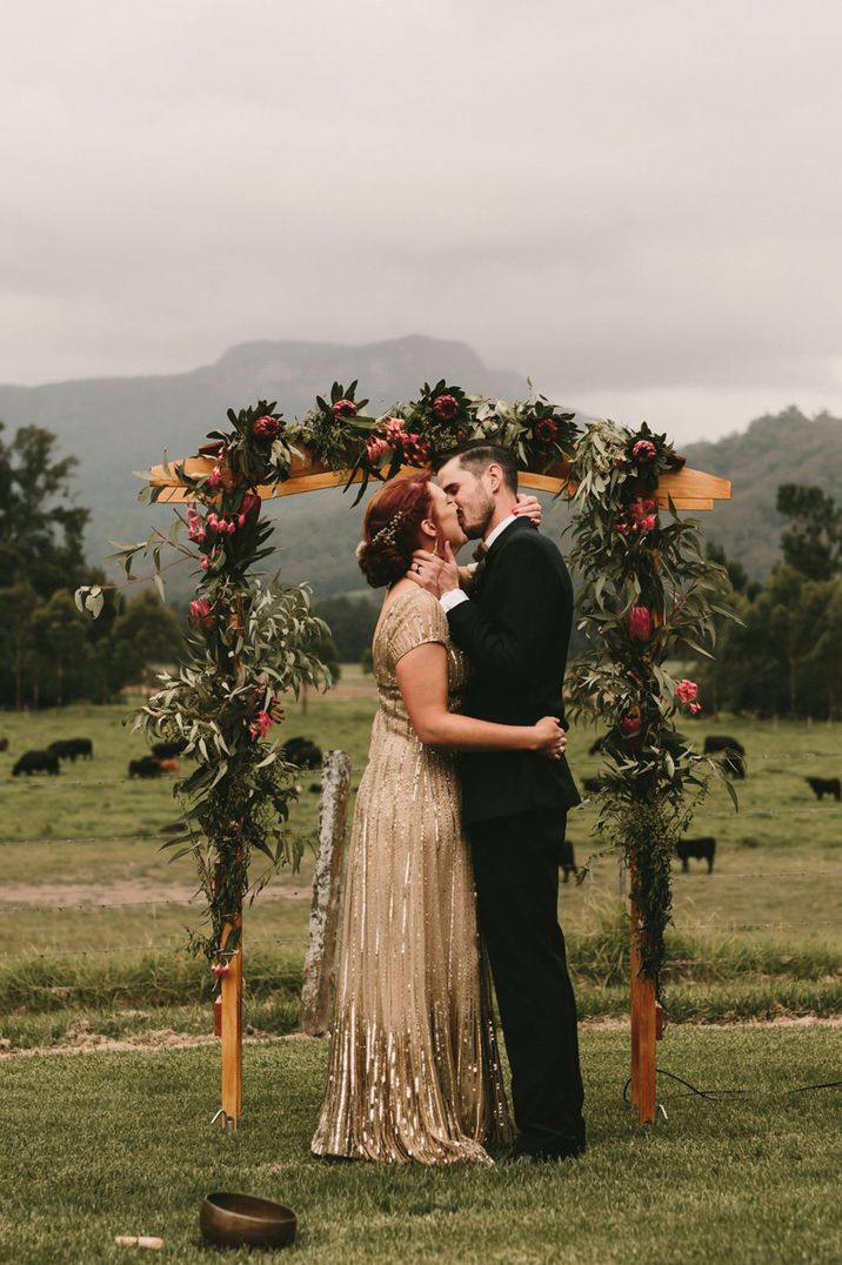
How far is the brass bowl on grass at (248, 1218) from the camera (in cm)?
461.7
